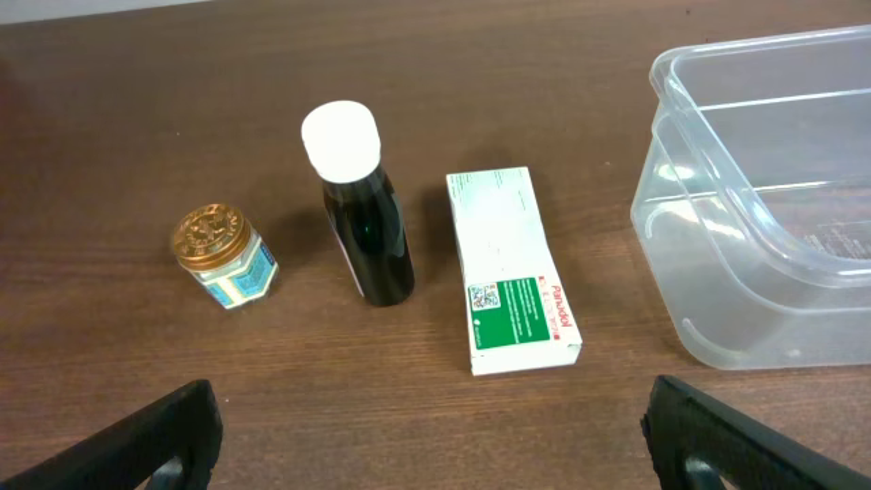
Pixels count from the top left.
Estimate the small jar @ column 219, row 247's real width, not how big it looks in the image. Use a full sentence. Measured across, the small jar @ column 219, row 247 comes to 3.8 centimetres.
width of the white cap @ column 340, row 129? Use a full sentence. A gripper closing on the white cap @ column 340, row 129 needs an opening of about 2.8 centimetres.
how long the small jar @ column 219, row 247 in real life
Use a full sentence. The overall length of the small jar @ column 219, row 247 works out to 5.9 centimetres.
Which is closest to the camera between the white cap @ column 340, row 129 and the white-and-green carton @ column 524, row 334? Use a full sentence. Between the white cap @ column 340, row 129 and the white-and-green carton @ column 524, row 334, the lens is nearest to the white cap.
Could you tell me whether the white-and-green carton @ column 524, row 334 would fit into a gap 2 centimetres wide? No.
